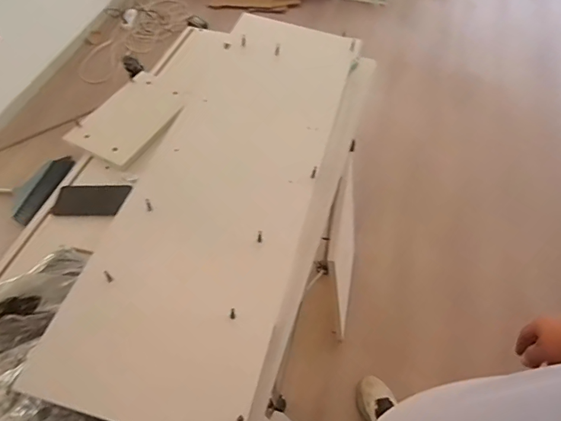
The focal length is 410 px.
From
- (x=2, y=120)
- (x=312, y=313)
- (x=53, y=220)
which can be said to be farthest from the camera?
(x=2, y=120)

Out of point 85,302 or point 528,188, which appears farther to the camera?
point 528,188

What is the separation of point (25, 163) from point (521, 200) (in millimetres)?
2650

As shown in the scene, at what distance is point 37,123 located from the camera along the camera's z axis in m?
2.410

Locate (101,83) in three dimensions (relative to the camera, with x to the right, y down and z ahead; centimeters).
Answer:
(-106.5, -75.8, 245.6)

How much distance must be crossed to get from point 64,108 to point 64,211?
5.936 feet

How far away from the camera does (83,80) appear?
2596mm

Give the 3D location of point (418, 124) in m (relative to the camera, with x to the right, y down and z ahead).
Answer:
(0.673, -0.421, 2.013)

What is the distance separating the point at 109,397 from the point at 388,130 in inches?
70.02

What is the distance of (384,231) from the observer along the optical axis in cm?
183.5

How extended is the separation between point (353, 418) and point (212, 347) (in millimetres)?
884

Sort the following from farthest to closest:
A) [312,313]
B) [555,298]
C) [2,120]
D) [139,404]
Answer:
1. [2,120]
2. [555,298]
3. [312,313]
4. [139,404]

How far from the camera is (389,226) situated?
1869 mm

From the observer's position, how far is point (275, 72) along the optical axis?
1086 millimetres

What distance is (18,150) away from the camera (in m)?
2.364

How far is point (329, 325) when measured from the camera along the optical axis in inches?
57.10

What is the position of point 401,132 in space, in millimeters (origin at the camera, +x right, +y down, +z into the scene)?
(593, -383, 2026)

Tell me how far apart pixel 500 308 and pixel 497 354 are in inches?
8.26

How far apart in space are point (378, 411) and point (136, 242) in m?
0.963

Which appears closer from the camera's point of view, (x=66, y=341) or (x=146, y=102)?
(x=66, y=341)

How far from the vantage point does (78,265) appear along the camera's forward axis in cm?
77.8

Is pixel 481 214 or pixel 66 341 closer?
pixel 66 341

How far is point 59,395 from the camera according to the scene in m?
0.587
